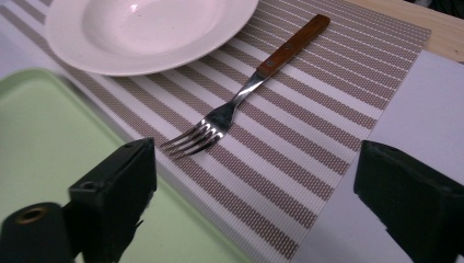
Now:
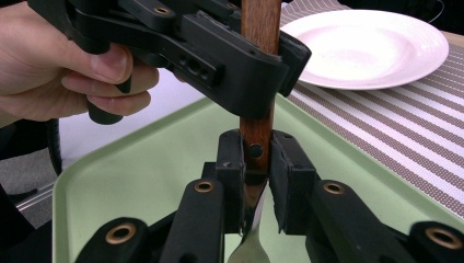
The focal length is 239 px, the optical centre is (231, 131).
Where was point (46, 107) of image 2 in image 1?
out of view
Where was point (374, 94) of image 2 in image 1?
[187, 63]
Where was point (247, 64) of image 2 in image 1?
moved
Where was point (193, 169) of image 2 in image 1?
out of view
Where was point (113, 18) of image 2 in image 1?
moved
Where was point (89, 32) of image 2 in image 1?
moved
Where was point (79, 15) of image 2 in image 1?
moved
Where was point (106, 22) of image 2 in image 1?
moved
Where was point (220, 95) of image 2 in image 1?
moved
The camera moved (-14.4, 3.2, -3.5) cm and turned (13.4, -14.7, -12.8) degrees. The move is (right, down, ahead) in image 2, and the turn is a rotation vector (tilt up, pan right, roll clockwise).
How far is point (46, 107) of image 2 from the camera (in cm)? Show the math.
In image 1: out of view, so can't triangulate
Estimated depth ~ 15.7 cm
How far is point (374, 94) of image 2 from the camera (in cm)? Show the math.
In image 1: (187, 63)
Lens distortion: small
With the camera's turn undone = (187, 63) rotated by (-13.4, 14.7, 12.8) degrees = (258, 120)
Disparity in x = 258 - 374 = -116 px
Pixels from centre = 258 - 231 = 27 px
Depth = (focal length * move right - pixels from centre * move ahead) / disparity = (239 * (-14.4) - 27 * (-3.5)) / (-116) = (-3441.6 - (-94.5)) / (-116) = -3347.1 / (-116) = 28.9 cm
